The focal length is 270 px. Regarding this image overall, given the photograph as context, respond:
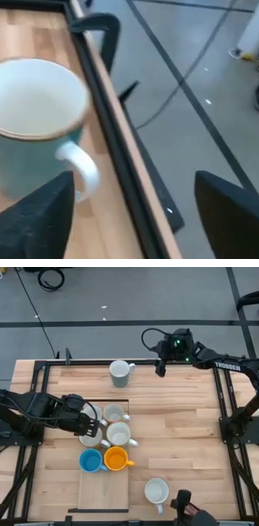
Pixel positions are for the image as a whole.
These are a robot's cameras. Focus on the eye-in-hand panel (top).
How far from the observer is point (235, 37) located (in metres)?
2.76

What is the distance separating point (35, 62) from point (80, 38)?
25.6 centimetres

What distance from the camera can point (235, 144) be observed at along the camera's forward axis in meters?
1.70

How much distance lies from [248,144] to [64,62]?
1.54 m

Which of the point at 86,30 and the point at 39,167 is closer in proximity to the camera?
the point at 39,167

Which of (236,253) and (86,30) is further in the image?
(86,30)

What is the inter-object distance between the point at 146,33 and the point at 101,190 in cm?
224.0

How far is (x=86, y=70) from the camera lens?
433 millimetres

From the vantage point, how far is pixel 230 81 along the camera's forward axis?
85.95 inches

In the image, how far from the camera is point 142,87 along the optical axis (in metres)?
1.85

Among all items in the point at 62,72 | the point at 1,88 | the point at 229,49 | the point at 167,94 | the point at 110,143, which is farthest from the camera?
the point at 229,49

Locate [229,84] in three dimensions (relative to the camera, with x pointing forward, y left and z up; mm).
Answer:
(2157, -758, 348)

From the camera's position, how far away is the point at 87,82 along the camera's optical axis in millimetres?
424

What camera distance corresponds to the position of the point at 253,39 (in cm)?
247.5

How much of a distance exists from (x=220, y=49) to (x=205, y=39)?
0.544 ft

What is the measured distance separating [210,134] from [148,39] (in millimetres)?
1024

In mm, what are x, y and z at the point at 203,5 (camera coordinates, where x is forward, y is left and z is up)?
(3129, -822, 1382)

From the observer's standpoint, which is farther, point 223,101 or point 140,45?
point 140,45

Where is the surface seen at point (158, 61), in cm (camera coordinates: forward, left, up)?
(212.4, -22.1, 52.1)

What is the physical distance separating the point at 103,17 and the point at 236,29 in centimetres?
277.3

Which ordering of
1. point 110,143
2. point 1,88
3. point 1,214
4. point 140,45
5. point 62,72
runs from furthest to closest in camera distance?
point 140,45, point 110,143, point 62,72, point 1,88, point 1,214

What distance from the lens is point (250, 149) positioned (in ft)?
5.59

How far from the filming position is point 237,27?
115.60 inches
